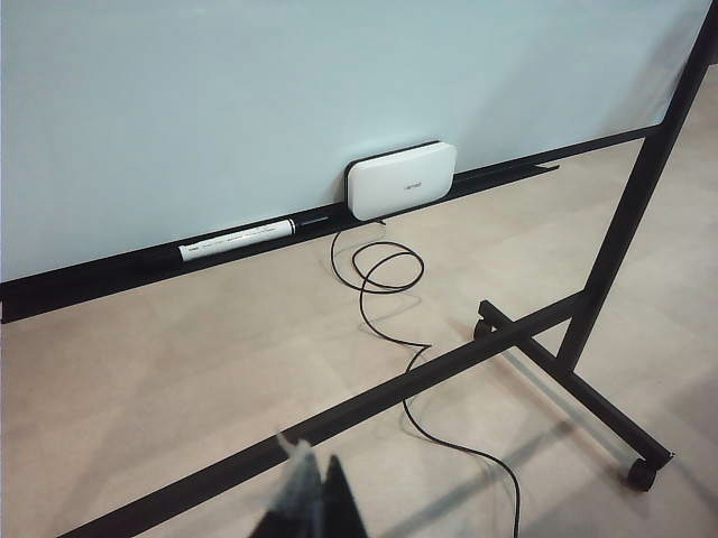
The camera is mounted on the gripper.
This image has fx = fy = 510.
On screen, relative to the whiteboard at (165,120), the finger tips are lower.
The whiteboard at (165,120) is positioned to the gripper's left.
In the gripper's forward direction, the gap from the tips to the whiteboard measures 34 centimetres.
